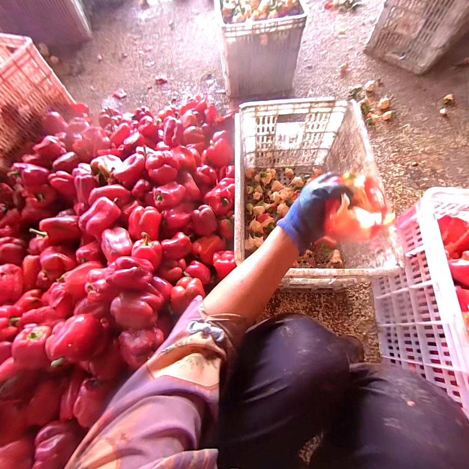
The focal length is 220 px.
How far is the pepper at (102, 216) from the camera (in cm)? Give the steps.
Opposite edges: (112, 201), (85, 233)
Physical size ≈ 12.7 cm
Apparent size = √((112 - 85)² + (233 - 201)²) = 42 px
Distance = focal length · physical size / apparent size = 220 · 12.7 / 42 = 66.5 cm
